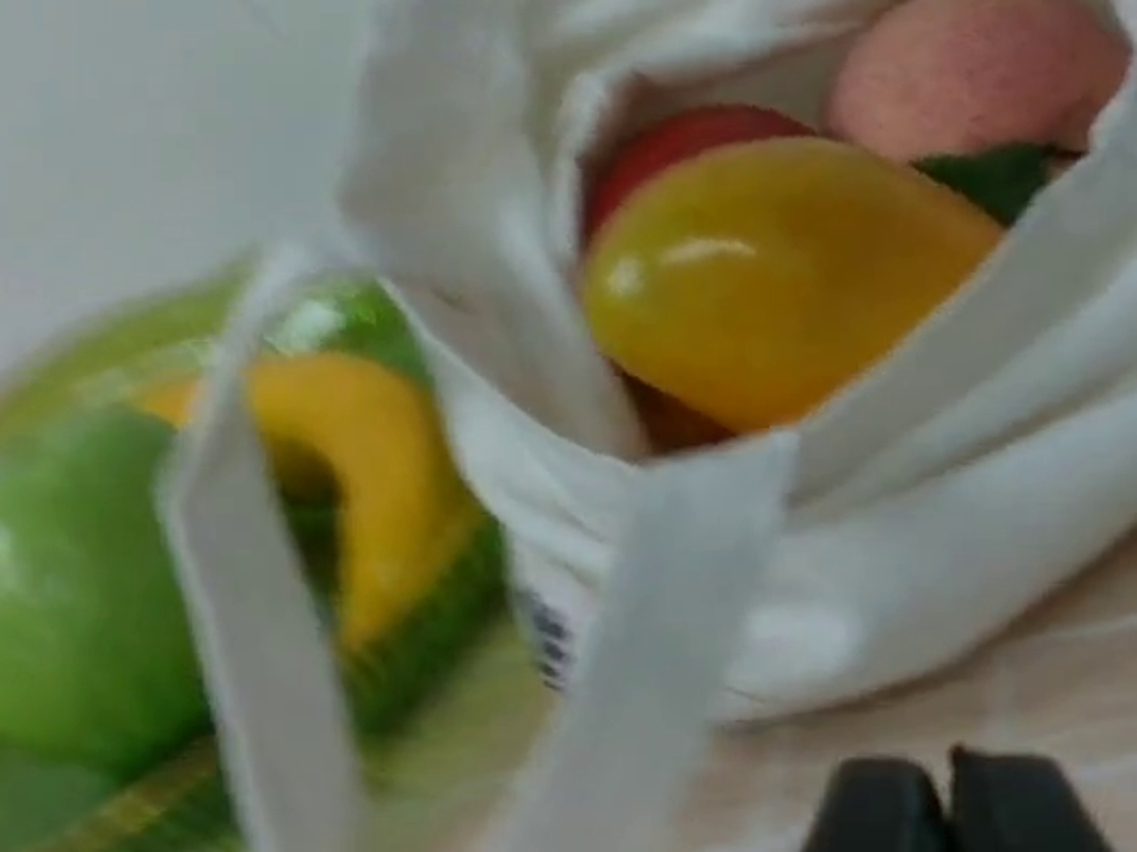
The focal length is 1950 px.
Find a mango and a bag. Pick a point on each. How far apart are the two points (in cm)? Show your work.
Mango: at (772, 273), depth ≈ 38.4 cm
Bag: at (1120, 338), depth ≈ 35.8 cm
Offset in the image plane ≈ 6.6 cm
Depth offset = 38.4 - 35.8 = 2.6 cm
Total distance = √(offset in the image plane² + depth offset²) = √(6.6² + 2.6²) = 7.1 cm
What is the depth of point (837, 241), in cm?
38.8
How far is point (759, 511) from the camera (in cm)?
33.6
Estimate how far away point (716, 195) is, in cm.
39.1
